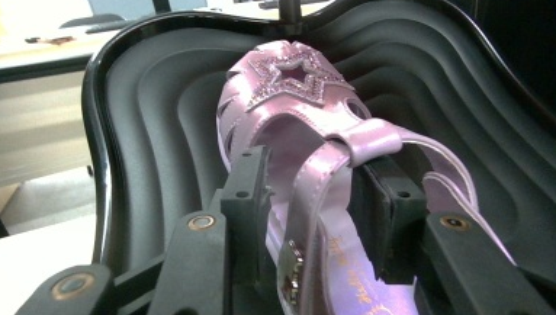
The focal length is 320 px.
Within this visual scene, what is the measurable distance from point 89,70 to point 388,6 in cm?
22.4

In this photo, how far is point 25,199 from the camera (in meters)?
1.506

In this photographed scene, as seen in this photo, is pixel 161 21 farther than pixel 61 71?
No

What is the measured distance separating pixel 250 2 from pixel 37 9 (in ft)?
3.362

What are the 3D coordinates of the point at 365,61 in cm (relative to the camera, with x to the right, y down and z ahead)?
(6.2, -6.8, 22.3)

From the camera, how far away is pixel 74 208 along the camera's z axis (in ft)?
4.738

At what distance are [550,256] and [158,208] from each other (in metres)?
0.191

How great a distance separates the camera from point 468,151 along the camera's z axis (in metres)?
0.185

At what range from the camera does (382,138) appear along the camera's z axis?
0.083m

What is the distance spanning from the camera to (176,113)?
19.0 centimetres

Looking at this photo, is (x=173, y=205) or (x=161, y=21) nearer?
(x=173, y=205)

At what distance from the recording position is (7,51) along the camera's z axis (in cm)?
106.5

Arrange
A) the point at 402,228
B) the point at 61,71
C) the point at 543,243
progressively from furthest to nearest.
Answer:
1. the point at 61,71
2. the point at 543,243
3. the point at 402,228

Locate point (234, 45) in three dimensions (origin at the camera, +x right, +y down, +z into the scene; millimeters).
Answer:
(-31, -79, 221)

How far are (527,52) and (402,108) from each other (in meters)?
1.267

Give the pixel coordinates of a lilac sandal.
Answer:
(302, 115)

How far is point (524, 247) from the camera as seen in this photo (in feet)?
0.496

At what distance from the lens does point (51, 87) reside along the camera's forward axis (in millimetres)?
1038
